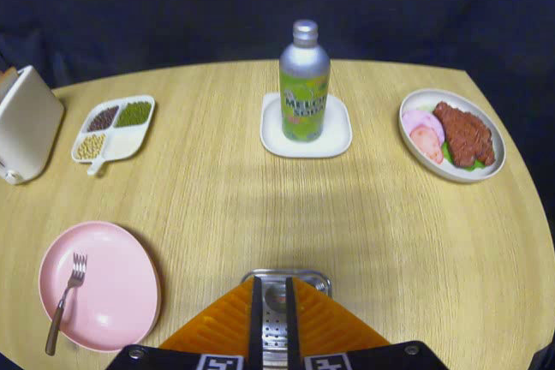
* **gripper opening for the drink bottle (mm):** 56
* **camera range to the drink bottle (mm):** 297
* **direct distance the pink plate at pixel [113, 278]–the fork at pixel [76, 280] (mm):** 67
